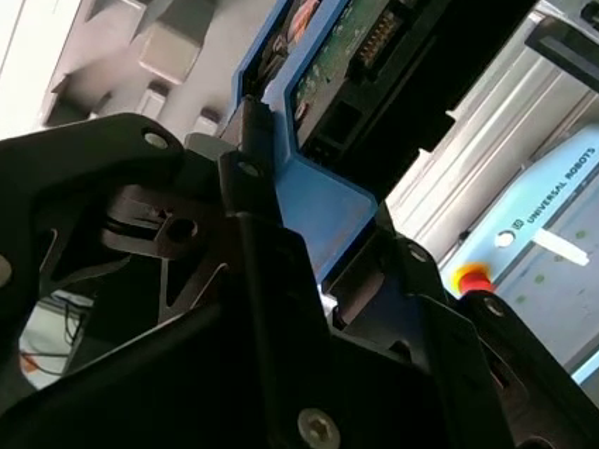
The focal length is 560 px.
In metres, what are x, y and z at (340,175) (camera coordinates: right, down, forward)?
(0.010, -0.012, 0.136)

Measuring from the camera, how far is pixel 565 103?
0.480 m

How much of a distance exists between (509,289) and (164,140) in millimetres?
492

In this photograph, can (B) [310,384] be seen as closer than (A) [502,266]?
Yes

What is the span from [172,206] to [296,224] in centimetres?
3.9

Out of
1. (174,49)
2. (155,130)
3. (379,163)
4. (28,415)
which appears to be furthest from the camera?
(174,49)

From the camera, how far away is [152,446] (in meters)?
0.064

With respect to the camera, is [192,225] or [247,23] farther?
[247,23]

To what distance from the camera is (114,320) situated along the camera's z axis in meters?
1.251

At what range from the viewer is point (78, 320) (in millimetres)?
1392

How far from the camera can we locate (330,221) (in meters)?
0.138

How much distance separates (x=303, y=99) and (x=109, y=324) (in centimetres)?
119.9

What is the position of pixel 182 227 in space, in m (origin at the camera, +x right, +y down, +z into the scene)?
(-0.024, 0.001, 0.113)

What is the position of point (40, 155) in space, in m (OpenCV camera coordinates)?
(-0.044, -0.012, 0.091)

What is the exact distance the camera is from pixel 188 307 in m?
0.104

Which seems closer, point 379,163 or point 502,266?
point 379,163

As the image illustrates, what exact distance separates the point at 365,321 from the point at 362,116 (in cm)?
4.7

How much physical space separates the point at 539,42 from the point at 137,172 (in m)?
0.283

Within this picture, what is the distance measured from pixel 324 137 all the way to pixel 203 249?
41 millimetres

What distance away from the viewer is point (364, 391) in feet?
0.286

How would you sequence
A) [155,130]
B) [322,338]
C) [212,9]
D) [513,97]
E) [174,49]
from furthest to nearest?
[513,97], [212,9], [174,49], [155,130], [322,338]

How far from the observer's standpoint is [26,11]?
0.413 meters

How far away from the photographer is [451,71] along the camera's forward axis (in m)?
0.124
